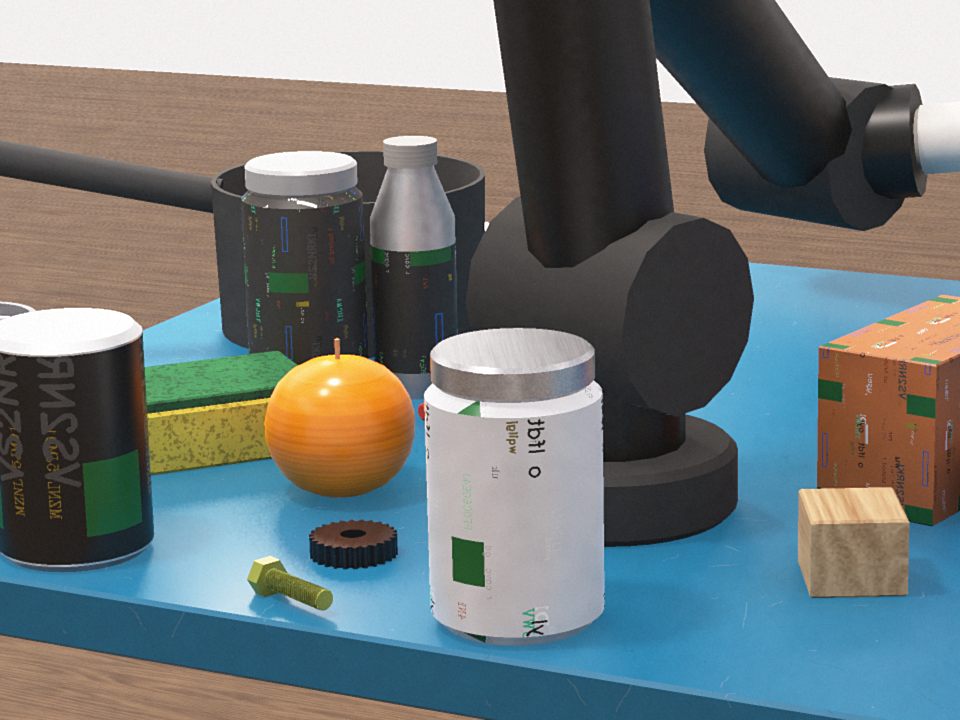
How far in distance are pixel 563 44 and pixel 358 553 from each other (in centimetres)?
25.2

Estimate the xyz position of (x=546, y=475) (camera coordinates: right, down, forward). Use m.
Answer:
(0.028, 0.048, 1.106)

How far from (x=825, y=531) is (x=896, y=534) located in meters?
0.031

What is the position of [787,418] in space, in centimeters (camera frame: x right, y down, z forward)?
(16.8, 3.2, 144.8)

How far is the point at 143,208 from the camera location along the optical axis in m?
5.150

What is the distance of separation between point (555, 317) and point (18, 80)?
222.54 inches

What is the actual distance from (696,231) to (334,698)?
1.575m

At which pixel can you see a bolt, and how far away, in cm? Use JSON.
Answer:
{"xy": [279, 581], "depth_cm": 118.5}

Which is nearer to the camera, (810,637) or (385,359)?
(810,637)

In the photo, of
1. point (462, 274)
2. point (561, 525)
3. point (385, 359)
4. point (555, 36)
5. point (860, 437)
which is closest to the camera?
point (561, 525)

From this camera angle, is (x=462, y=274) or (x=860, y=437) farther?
(x=462, y=274)

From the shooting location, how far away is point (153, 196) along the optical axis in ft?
5.395

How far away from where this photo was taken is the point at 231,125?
6020 millimetres

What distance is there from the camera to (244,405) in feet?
4.535

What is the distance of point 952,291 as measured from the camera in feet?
5.635

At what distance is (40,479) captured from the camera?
1.218 metres

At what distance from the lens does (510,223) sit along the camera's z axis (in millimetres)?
1276

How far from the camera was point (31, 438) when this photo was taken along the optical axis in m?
1.214
